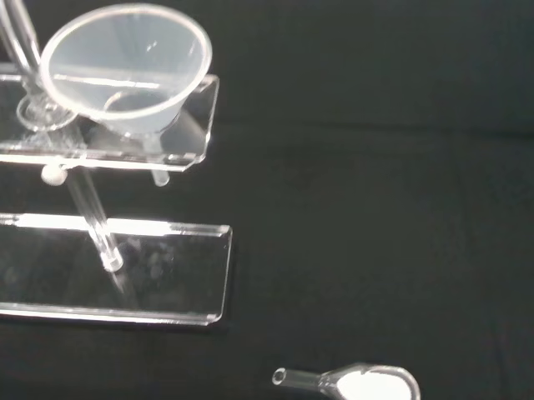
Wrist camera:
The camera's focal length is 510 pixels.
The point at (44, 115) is 7.3 inches above the table.
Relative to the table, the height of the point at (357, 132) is 0.0 inches.
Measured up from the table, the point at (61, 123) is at 7.2 inches.
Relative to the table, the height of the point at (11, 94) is 7.4 inches.
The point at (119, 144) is 7.2 inches above the table.
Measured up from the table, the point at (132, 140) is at 7.2 inches.
